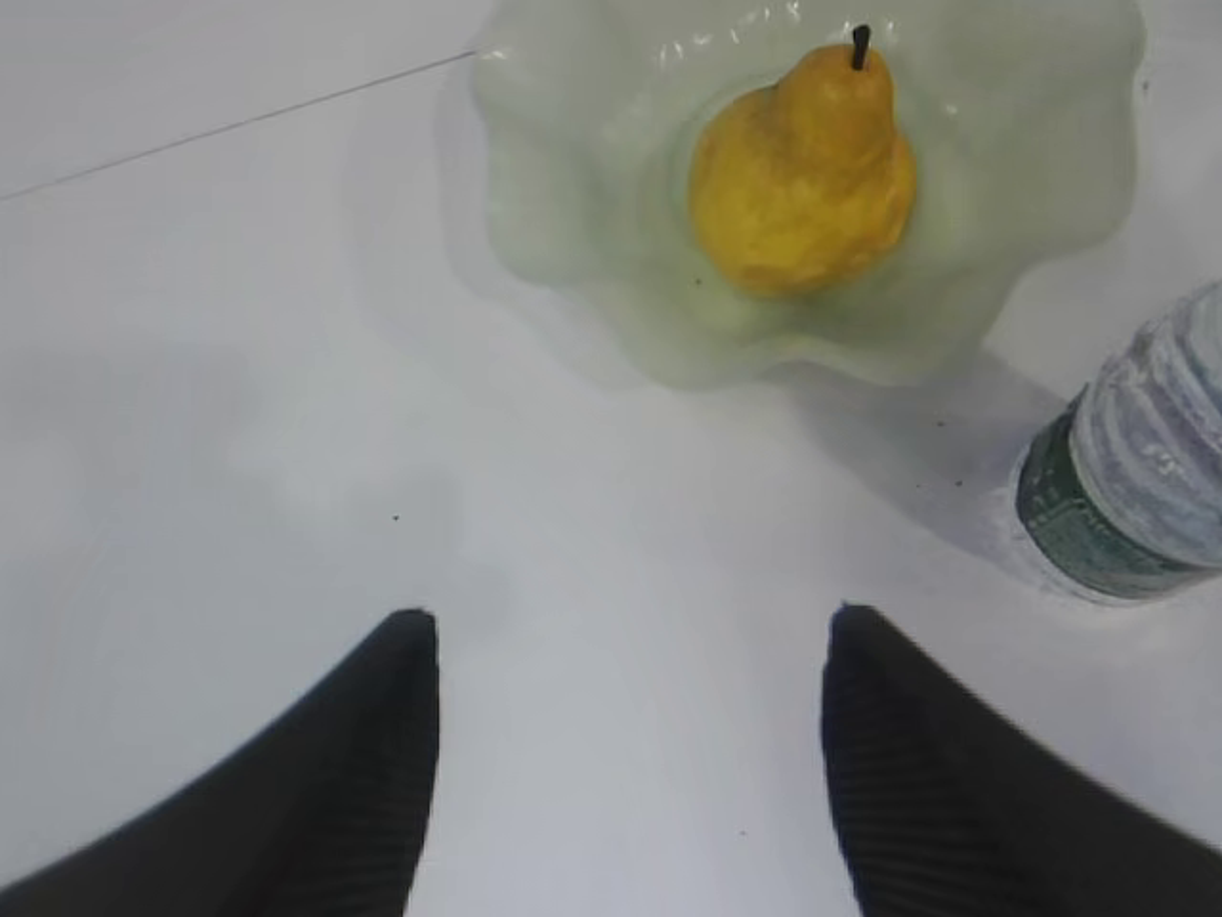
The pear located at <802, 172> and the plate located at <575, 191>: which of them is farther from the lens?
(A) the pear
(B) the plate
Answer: B
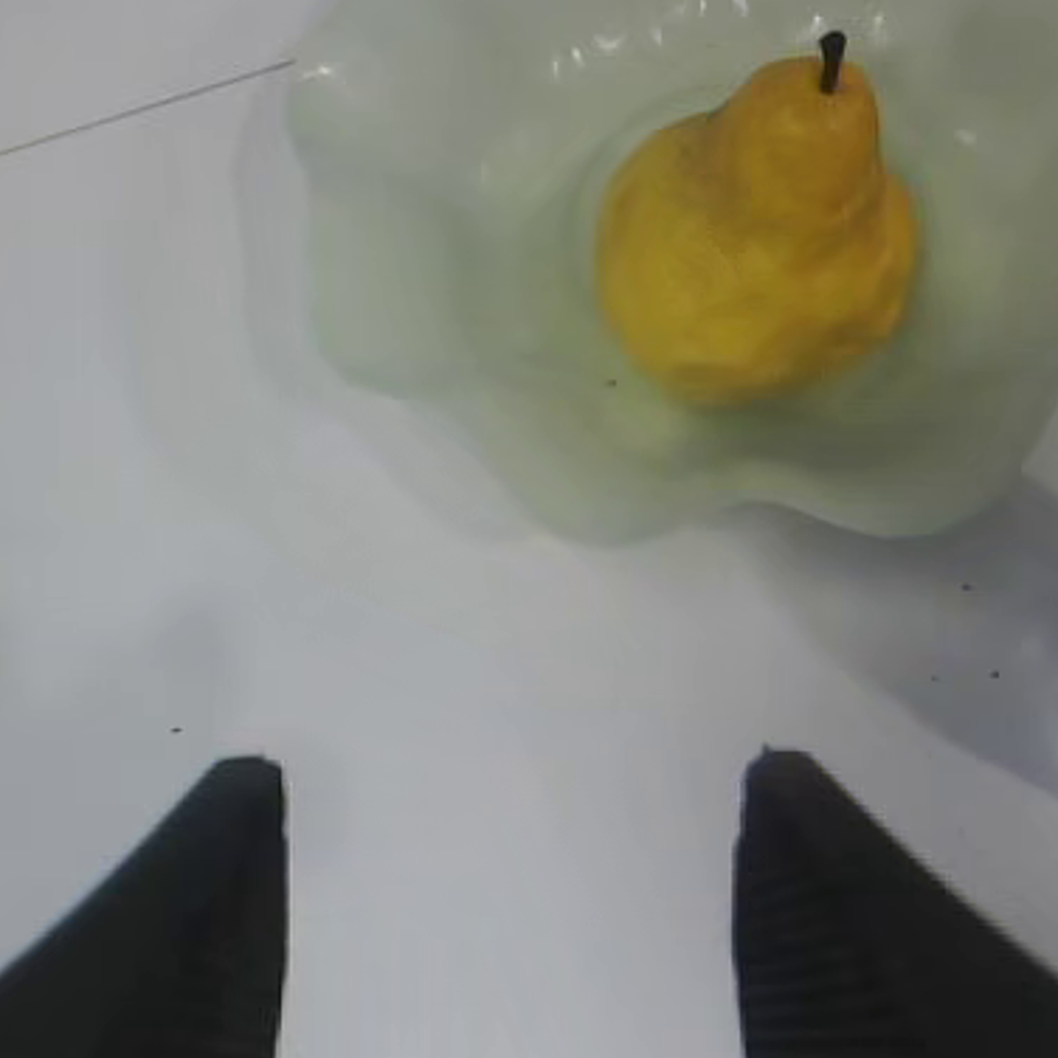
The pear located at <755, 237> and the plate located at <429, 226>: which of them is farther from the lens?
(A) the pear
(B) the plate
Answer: B
